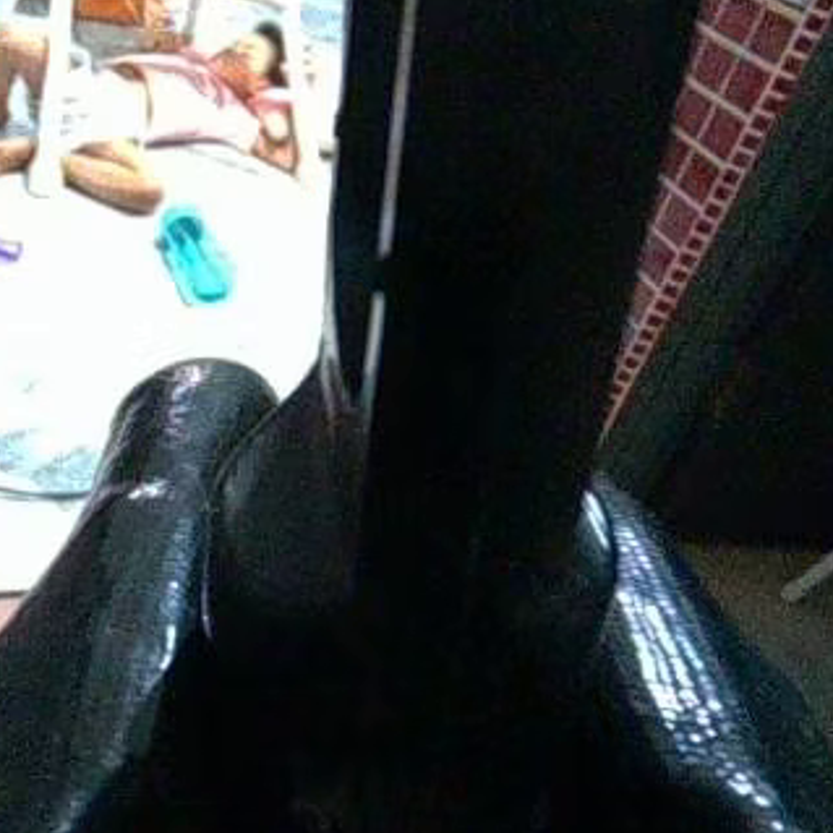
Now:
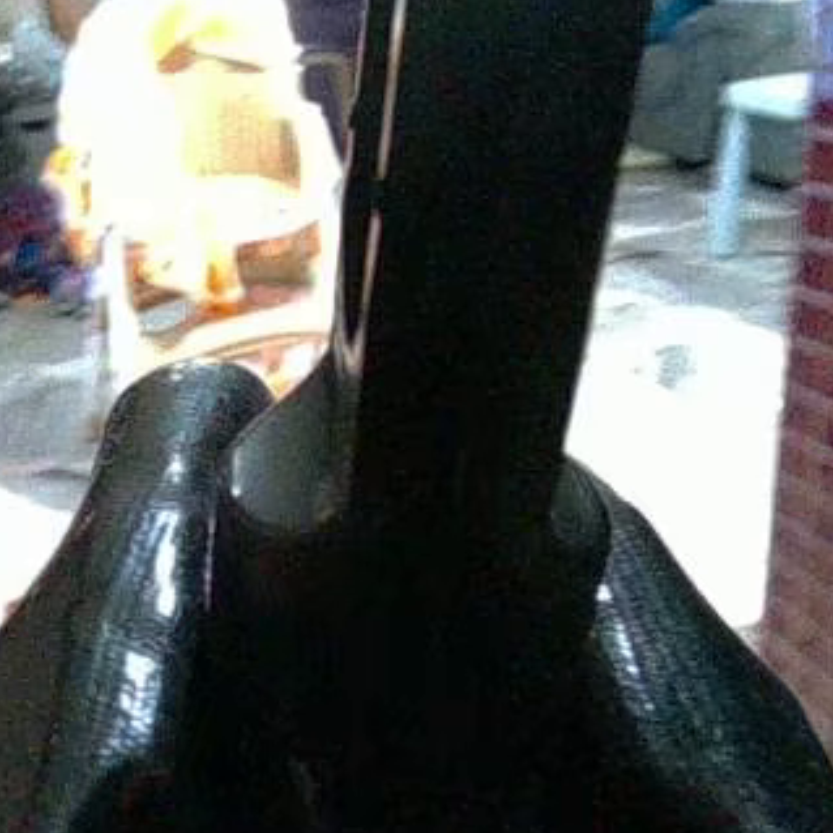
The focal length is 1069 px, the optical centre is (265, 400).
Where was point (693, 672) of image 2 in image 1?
on the gripper
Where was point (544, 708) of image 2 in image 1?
on the gripper
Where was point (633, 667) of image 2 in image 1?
on the gripper
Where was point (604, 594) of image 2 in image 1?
on the gripper
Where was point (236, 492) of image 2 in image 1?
on the gripper
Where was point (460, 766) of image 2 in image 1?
on the gripper
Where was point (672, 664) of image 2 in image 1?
on the gripper
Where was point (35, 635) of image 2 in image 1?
on the gripper
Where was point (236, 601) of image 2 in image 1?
on the gripper
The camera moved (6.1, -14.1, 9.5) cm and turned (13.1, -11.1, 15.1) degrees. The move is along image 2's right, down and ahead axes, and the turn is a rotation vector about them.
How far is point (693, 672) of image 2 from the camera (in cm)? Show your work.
Same point in image 1: it moves with the camera, so can't triangulate
Depth ≈ 6.1 cm
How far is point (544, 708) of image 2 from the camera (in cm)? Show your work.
Same point in image 1: it moves with the camera, so can't triangulate
Depth ≈ 6.2 cm
